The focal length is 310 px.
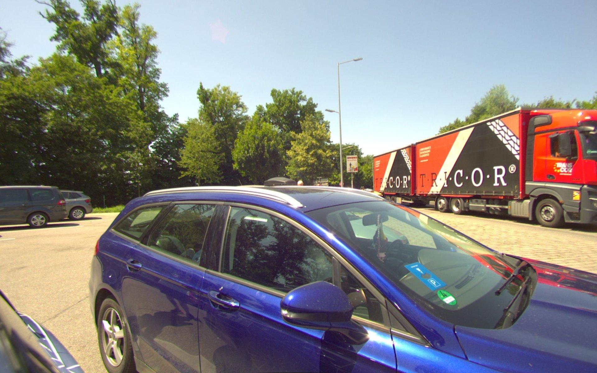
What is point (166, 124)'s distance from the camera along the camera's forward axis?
4354 cm

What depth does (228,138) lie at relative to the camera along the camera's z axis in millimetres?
48561

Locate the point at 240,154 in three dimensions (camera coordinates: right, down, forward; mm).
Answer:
(-5950, -3370, 34656)

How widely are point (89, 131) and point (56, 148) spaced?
8.85ft

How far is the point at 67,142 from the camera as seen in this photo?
84.7ft

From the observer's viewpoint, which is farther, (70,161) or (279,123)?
(279,123)

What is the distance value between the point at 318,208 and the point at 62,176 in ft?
100

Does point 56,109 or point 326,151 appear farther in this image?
point 56,109

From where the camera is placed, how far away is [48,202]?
42.4 feet

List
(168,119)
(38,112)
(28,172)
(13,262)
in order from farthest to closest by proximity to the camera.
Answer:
(168,119), (38,112), (28,172), (13,262)

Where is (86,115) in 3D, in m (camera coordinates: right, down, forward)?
(-17.16, -5.61, 25.68)

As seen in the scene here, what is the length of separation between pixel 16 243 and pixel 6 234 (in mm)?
2930

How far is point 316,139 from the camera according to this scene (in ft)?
82.6

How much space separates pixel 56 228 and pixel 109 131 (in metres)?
15.1

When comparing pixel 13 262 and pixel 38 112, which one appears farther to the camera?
pixel 38 112

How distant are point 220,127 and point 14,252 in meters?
37.6

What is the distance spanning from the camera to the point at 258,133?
35792 mm

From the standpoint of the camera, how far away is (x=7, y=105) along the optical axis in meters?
21.5

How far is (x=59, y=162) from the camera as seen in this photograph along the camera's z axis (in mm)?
27058

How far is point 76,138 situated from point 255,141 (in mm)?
16933

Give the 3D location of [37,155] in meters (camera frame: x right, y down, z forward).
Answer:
(-19.40, -2.18, 23.47)

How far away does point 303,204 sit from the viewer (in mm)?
2578

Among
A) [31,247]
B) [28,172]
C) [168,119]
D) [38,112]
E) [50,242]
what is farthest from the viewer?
[168,119]
